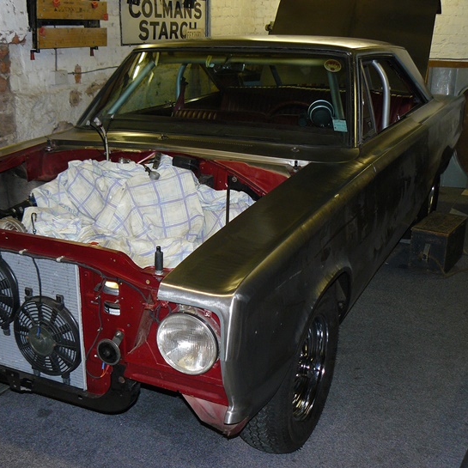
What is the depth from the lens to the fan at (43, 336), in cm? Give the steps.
Edges: (46, 296), (46, 375)
Physical size across the view ~ 26.3 cm
Size in pixels = 375 - 296 = 79 px
Focal length ~ 660 px
Distance from the camera = focal length * physical size / size in pixels = 660 * 26.3 / 79 = 219.7 cm
